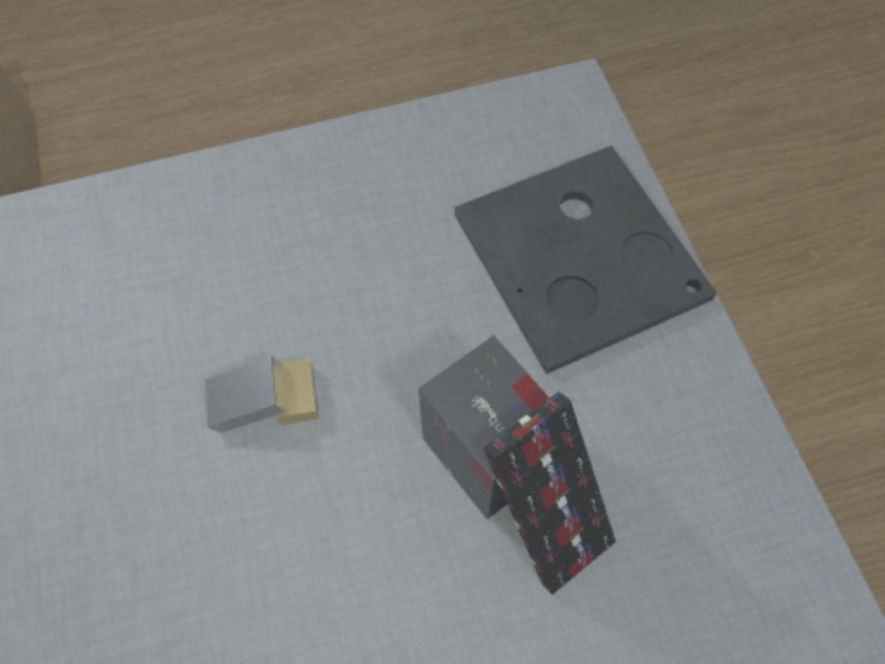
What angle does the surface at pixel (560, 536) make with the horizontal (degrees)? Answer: 60
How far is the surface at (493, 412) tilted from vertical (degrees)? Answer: 90
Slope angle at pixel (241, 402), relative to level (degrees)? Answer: 21
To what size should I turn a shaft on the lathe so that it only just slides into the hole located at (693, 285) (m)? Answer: 0.016
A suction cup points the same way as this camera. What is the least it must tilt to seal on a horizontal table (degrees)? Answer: 27
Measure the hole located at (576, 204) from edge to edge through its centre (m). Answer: 0.036
